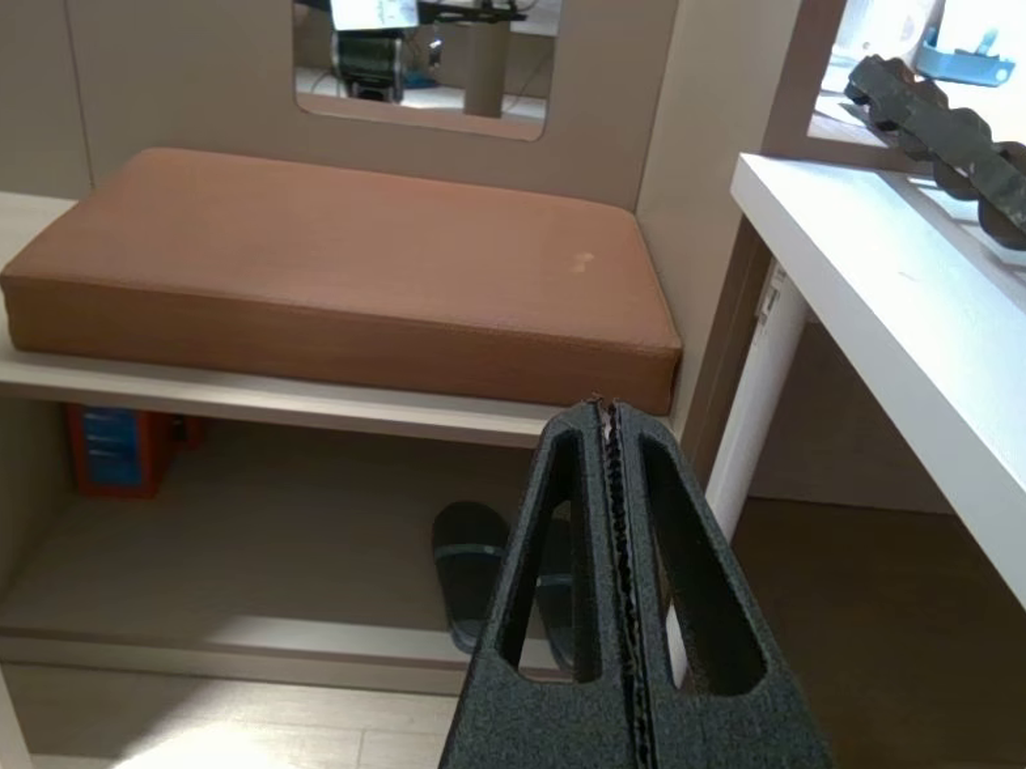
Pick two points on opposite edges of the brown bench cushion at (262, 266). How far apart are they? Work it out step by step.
Real span: about 64.8 cm
Opposite edges: (30, 242), (667, 309)
Span in the image = sqrt((667 - 30)^2 + (309 - 242)^2) = 641 px
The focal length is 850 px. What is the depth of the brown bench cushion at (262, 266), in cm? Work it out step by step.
Depth = focal length * real span / span in the image = 850 * 64.8 / 641 = 85.9 cm
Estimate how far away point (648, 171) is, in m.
1.119
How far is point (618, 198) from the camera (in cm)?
117.4
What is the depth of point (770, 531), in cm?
138.6
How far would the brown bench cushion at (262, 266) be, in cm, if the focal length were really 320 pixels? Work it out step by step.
Depth = focal length * real span / span in the image = 320 * 64.8 / 641 = 32.3 cm
